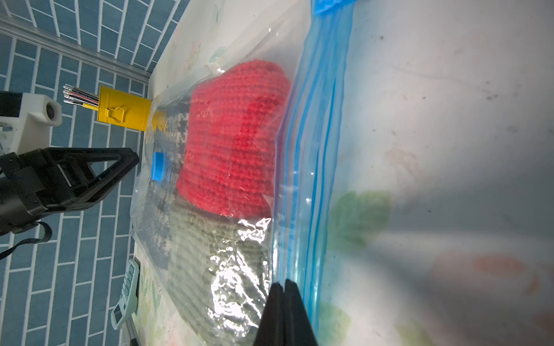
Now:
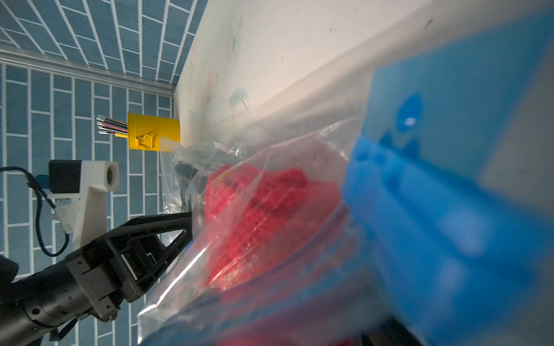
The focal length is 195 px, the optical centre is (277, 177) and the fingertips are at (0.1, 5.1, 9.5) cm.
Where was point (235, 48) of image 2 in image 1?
[218, 19]
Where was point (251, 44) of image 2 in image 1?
[231, 13]
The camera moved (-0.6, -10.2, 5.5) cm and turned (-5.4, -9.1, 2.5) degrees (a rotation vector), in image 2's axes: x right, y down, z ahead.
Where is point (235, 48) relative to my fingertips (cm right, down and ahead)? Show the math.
Same point in image 1: (218, 19)
Lens distortion: small, but non-square pixels can throw off triangulation
Estimated depth ≈ 21.3 cm
Right of the camera ≈ -4.6 cm
Down from the camera ≈ -13.3 cm
From the fingertips = (right, down, depth) - fingertips = (-4.6, -13.3, 21.3) - (0.1, 5.1, 9.5) = (-4.7, -18.4, 11.8) cm
Between the fingers? no
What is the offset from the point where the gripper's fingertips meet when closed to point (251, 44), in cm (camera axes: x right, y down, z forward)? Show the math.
Same point in image 1: (231, 13)
Lens distortion: small, but non-square pixels can throw off triangulation
Estimated depth ≈ 18.1 cm
Right of the camera ≈ -2.4 cm
Down from the camera ≈ -11.6 cm
From the fingertips = (right, down, depth) - fingertips = (-2.4, -11.6, 18.1) - (0.1, 5.1, 9.5) = (-2.5, -16.7, 8.6) cm
Between the fingers? no
